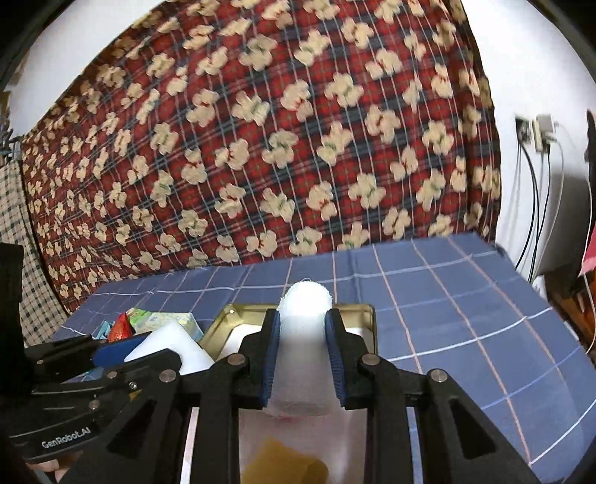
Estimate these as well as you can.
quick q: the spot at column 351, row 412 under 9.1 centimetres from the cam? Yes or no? No.
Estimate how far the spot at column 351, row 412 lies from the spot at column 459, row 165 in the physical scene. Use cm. 50 centimetres.
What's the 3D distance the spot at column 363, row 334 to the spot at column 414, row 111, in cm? 41 centimetres.
